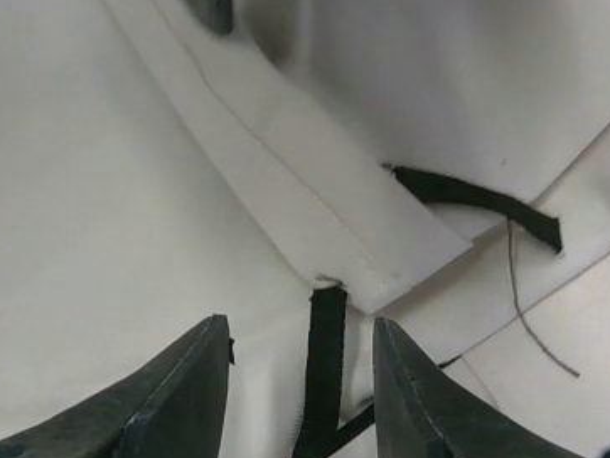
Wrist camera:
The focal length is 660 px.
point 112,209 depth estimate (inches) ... 7.8
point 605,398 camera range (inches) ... 6.7
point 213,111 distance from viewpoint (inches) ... 7.5
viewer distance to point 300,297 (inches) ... 7.2
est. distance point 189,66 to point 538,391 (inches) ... 5.2
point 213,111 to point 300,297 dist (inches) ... 2.3
